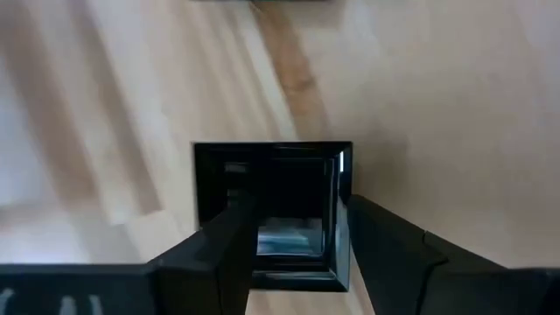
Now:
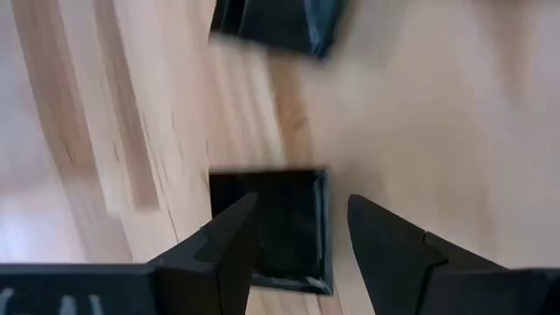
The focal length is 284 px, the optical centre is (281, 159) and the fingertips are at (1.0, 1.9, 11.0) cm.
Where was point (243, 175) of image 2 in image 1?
[246, 151]
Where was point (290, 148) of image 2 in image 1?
[299, 116]
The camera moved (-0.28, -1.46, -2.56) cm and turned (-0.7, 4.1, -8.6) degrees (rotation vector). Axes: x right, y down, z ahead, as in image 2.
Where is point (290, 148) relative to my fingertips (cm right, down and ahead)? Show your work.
Match in image 1: (299, 116)
Lens distortion: small
With the camera's turn undone = (299, 116) rotated by (0.7, -4.1, 8.6) degrees = (285, 114)
Disparity in y = 114 − 148 = -34 px
Pixels from centre = 114 − 159 = -45 px
Depth = (focal length × move down − pixels from centre × move ahead) / disparity = (284 × (-1.46) − (-45) × (-2.56)) / (-34) = (-414.64 − 115.2) / (-34) = -529.84 / (-34) = 15.6 cm
Right of the camera = (x − centre x) × depth / focal length = (290 − 281) × 15.6 / 284 = 0.5 cm
Down from the camera = (y − centre y) × depth / focal length = (148 − 159) × 15.6 / 284 = -0.6 cm
Offset = (right, down, depth) − fingertips = (0.5, -0.6, 15.6) − (1.0, 1.9, 11.0) = (-0.5, -2.5, 4.6) cm
Would closing now pinch that exact spot? no
